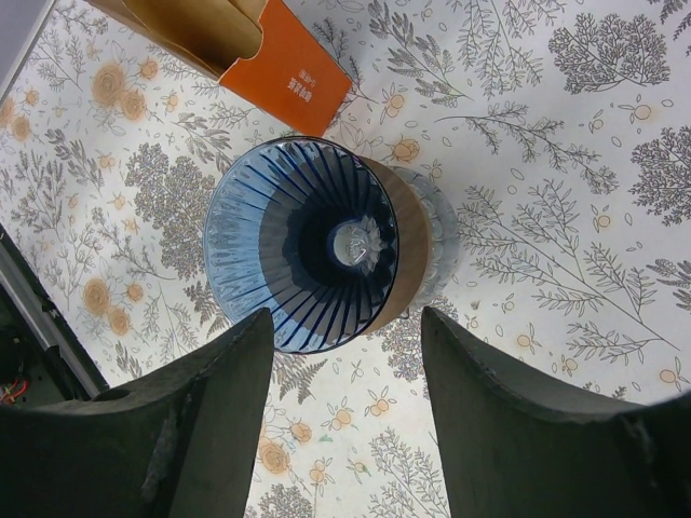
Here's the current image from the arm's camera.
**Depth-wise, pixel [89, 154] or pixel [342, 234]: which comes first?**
Pixel [342, 234].

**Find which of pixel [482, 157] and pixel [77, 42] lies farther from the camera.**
Pixel [77, 42].

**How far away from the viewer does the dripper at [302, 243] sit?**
Around 243 mm.

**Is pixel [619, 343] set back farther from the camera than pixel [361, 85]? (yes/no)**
No.

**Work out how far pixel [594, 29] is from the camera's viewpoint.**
Around 276 mm.

